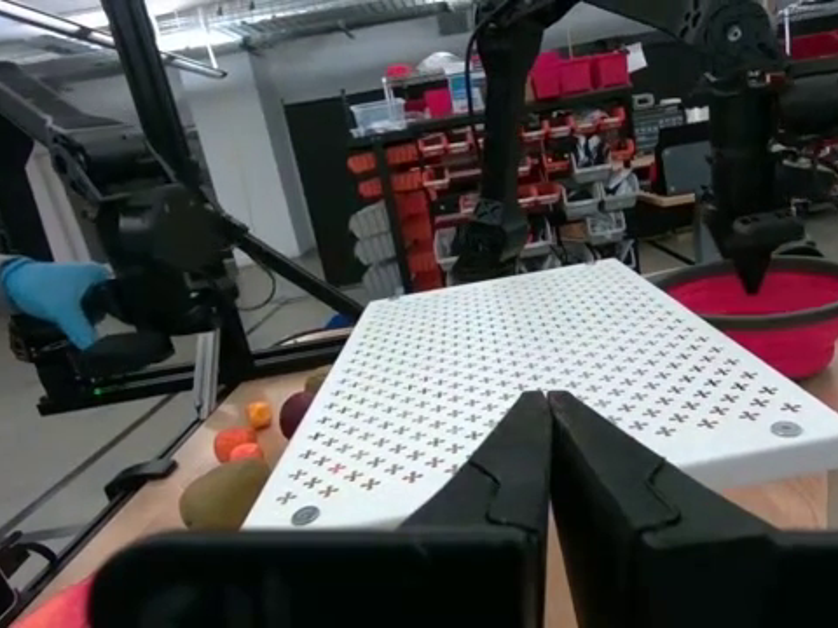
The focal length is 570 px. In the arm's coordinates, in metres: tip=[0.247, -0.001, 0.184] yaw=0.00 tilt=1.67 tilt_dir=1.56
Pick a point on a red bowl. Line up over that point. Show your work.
Red bowl: at (786, 321)
Spot straight below the gripper: below the image
Error right in the image ~ 0.215 m
Error up in the image ~ 0.345 m
Image right, in the arm's axes = (cos(yaw), sin(yaw)) = (cos(0.00), sin(0.00)) = (1.000, 0.000)
Image up, in the arm's axes = (-sin(yaw), cos(yaw)) = (0.000, 1.000)
Move = error right * image right + error up * image up = 0.215 * (1.000, 0.000) + 0.345 * (0.000, 1.000) = (0.215, 0.345) m
Goal = tip + move = (0.247, -0.001) + (0.215, 0.345) = (0.462, 0.344) m
Distance to move = sqrt(0.215**2 + 0.345**2) = 0.407 m
Lined up before the move (within 0.02 m)? 0.407 >= 0.02, so no
